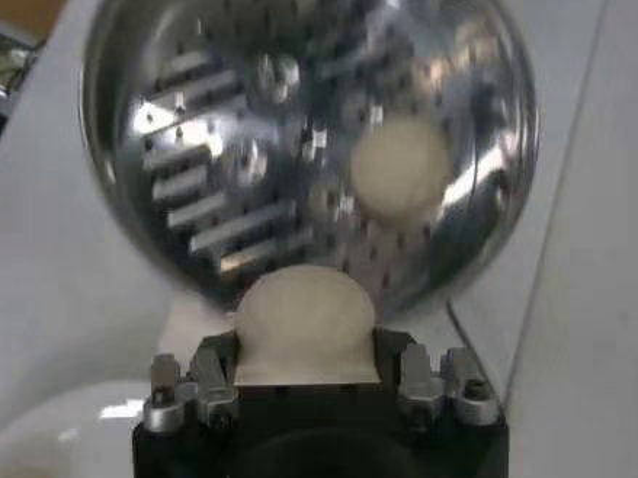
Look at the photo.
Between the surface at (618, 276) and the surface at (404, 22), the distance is 41 centimetres.
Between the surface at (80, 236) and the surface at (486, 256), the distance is 39 centimetres.
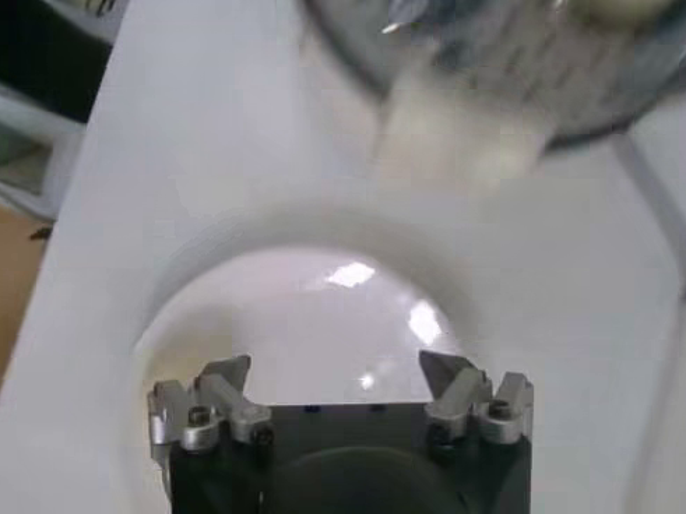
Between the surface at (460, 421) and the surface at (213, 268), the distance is 32 centimetres.
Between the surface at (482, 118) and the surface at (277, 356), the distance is 27 centimetres.
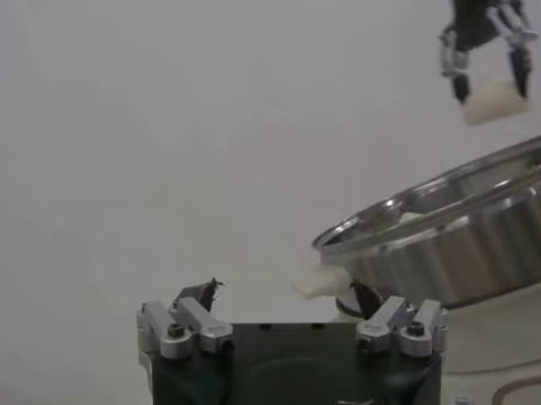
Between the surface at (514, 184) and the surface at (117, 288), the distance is 58 centimetres.
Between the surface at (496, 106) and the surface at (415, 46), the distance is 39 centimetres.
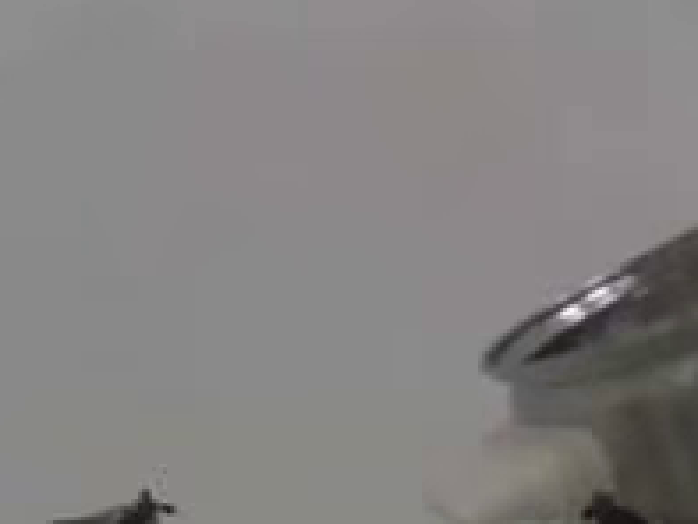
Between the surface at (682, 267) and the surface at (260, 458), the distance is 27 centimetres.
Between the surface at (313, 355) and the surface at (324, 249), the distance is 6 centimetres.
